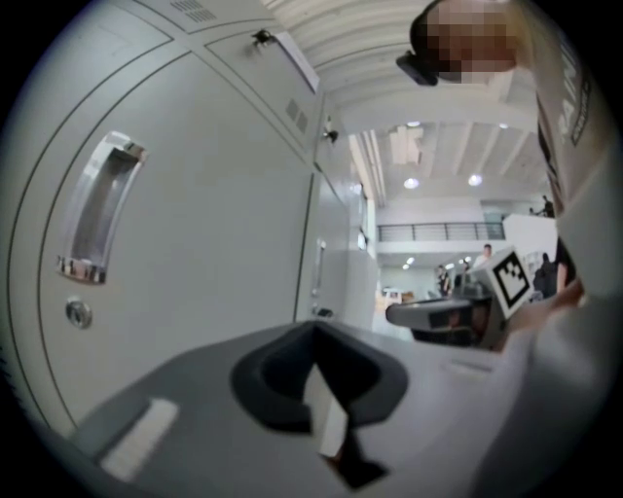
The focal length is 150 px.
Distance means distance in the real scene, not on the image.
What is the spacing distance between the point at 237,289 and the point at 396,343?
0.497 ft

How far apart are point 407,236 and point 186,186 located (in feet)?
22.38

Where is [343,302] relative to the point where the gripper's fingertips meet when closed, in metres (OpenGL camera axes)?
(0.088, -0.117, -0.343)

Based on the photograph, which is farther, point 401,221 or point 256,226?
point 401,221

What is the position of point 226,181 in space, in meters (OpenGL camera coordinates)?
(-0.092, 0.073, -0.133)

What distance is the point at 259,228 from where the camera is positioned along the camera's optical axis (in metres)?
0.18

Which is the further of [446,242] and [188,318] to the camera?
[446,242]

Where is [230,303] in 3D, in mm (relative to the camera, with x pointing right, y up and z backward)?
(-88, -57, -138)

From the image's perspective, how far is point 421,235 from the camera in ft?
17.22

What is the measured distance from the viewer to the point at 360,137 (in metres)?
3.44

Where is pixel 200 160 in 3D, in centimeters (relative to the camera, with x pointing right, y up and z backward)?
(-10.7, 8.5, -10.5)

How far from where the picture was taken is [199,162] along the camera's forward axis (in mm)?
105

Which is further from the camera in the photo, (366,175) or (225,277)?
(366,175)

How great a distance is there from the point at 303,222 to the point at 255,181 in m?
0.12

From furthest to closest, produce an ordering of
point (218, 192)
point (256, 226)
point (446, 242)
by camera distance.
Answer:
point (446, 242) > point (256, 226) > point (218, 192)

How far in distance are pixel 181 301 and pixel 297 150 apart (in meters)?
0.29

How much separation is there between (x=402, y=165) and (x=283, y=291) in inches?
238.09

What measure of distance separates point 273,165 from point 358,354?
233mm

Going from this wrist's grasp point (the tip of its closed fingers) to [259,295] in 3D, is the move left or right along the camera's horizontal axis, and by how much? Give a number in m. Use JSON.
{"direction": "left", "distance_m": 0.075}

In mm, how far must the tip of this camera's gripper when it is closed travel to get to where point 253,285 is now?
98

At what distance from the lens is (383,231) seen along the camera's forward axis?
20.039ft

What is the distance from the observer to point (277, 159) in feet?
0.66

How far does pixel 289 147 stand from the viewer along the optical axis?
22.4 centimetres

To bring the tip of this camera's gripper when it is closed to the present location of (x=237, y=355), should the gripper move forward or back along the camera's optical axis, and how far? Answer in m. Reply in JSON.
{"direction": "back", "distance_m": 0.051}

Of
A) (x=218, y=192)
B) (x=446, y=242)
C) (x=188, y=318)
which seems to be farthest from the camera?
(x=446, y=242)

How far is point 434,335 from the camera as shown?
0.14 metres

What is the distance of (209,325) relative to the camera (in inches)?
4.55
